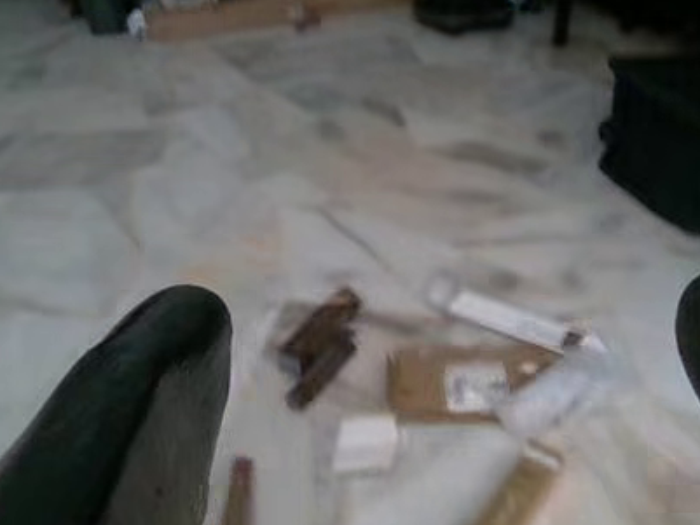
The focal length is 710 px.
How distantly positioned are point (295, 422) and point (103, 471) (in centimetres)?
98.7

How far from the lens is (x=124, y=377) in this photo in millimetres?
71

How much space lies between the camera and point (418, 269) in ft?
4.27

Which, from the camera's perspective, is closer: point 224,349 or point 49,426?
point 49,426

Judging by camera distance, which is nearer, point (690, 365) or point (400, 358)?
point (690, 365)

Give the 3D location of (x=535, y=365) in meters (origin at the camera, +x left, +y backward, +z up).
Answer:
(-0.281, -1.052, -0.156)

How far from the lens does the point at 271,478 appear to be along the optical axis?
0.94 meters

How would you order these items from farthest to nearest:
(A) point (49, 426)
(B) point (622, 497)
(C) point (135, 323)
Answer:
(B) point (622, 497)
(C) point (135, 323)
(A) point (49, 426)

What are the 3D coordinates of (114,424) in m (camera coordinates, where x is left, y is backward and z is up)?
(0.022, -0.065, -0.015)

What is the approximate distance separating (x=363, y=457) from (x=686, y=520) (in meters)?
0.42

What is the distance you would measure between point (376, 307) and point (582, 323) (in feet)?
1.14

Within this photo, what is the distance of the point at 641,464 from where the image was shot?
926 mm

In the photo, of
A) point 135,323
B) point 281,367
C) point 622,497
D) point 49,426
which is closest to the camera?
point 49,426

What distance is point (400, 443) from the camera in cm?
97.6

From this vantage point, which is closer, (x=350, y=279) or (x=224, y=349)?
(x=224, y=349)

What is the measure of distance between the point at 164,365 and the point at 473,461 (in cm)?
92.9

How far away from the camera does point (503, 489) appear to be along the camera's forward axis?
867 mm

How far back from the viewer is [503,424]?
98.3cm

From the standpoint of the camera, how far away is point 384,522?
88.0cm

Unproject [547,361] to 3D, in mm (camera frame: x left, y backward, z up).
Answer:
(-300, -1053, -151)

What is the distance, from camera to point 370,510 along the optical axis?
0.90 m

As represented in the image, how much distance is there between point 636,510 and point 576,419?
0.516 ft

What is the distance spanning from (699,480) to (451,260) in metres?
0.58
